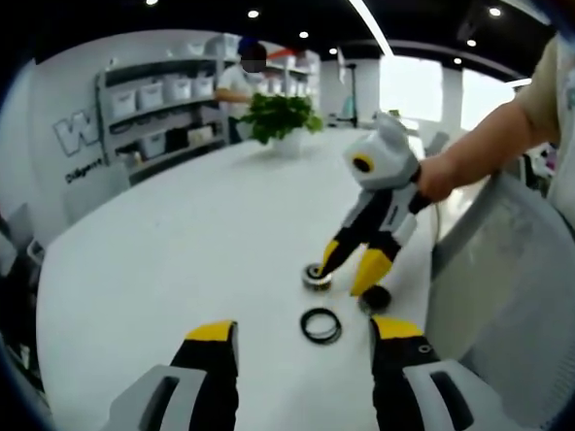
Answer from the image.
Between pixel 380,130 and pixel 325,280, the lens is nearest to pixel 380,130.
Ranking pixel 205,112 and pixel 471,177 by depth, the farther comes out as pixel 205,112.
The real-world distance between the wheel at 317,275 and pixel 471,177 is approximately 26cm.
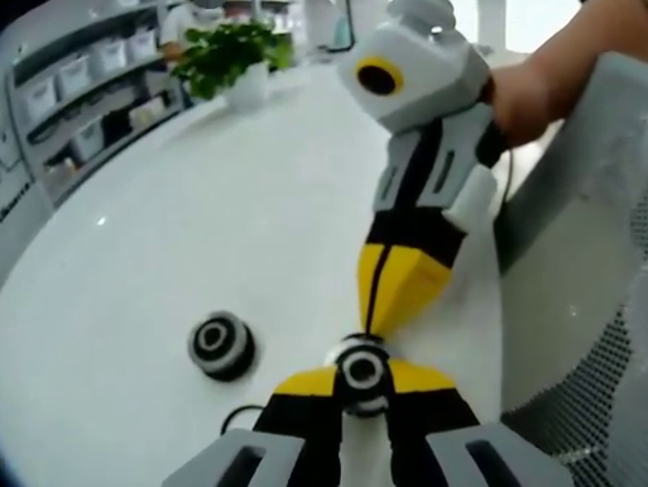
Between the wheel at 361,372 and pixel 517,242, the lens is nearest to the wheel at 361,372.
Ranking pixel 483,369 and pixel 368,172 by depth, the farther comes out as pixel 368,172.
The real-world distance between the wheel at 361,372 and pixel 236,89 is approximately 77cm.
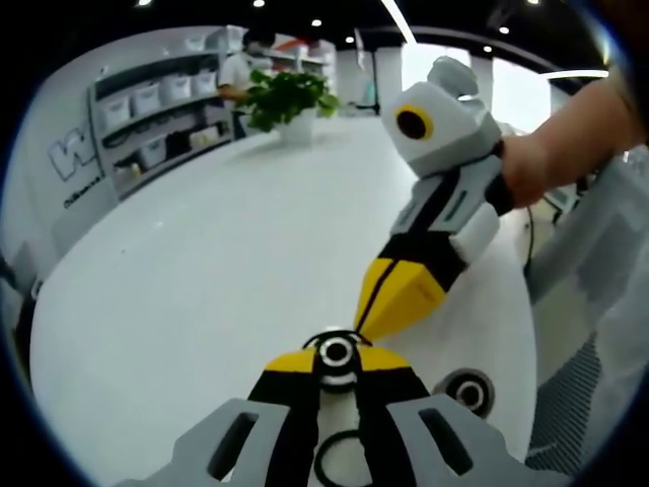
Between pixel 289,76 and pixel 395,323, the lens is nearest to pixel 395,323.
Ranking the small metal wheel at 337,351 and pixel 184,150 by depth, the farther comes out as pixel 184,150.
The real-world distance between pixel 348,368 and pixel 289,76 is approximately 78cm.
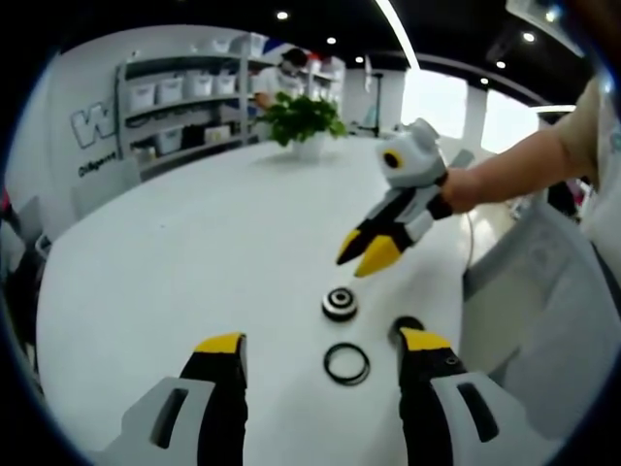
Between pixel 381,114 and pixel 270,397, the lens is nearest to pixel 270,397.
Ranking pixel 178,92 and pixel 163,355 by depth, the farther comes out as pixel 178,92.
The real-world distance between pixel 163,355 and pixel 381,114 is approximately 565cm.
